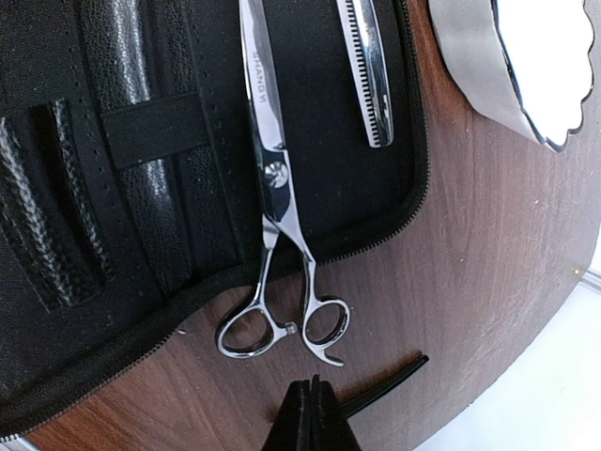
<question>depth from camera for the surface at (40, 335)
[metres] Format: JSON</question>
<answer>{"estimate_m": 0.065}</answer>
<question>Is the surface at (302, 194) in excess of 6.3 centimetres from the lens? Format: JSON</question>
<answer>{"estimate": true}</answer>
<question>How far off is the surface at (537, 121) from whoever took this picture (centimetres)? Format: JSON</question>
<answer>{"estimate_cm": 10.9}</answer>
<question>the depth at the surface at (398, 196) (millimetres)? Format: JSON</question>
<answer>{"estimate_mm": 132}</answer>
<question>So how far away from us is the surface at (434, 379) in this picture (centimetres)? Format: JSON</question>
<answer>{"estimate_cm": 22.6}</answer>
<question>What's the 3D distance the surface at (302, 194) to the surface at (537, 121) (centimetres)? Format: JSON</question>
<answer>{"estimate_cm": 10.8}</answer>
